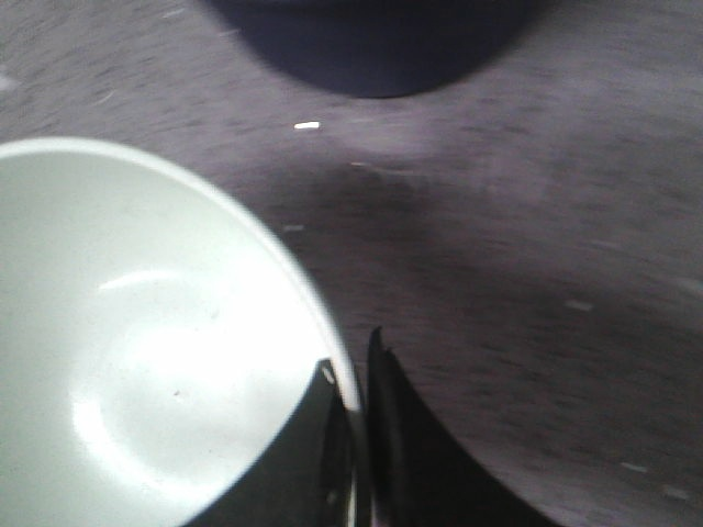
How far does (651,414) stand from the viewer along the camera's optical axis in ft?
0.606

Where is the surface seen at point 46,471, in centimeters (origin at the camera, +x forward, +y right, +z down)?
(14.7, -8.1, 5.9)

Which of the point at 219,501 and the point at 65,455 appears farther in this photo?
the point at 65,455

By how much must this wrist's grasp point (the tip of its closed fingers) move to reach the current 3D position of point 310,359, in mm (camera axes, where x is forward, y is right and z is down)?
(17, -12, -5)

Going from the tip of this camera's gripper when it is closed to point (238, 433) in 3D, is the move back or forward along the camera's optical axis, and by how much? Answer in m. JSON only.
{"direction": "forward", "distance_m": 0.028}

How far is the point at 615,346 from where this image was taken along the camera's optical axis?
189 mm

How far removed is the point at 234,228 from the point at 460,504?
8.4 centimetres

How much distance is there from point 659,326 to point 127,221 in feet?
0.567

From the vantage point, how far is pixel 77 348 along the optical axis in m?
0.150

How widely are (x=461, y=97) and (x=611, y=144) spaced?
0.057m

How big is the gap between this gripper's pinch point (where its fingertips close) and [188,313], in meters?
0.057

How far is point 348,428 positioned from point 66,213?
0.298ft

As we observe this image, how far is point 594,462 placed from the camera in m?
0.187

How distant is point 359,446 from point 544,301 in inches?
4.90

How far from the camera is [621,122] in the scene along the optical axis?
0.198 m

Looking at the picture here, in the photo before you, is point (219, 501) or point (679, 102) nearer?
point (219, 501)

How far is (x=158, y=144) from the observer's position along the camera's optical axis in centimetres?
23.9

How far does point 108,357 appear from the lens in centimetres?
15.0

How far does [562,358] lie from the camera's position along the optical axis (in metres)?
0.193

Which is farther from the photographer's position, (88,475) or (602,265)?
(602,265)

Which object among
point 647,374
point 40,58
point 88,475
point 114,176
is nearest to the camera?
point 114,176

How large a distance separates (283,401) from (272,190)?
108 millimetres

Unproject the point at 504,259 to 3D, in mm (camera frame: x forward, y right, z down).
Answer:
(201, 58, 3)

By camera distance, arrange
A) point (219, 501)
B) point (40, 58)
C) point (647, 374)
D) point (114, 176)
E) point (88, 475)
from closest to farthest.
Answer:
point (219, 501)
point (114, 176)
point (88, 475)
point (647, 374)
point (40, 58)

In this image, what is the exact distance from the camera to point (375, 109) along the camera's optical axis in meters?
0.218

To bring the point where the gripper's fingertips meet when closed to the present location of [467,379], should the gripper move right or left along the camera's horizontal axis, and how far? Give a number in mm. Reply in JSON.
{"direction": "right", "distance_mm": 41}

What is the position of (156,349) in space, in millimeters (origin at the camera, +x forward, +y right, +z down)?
(149, -52, 27)
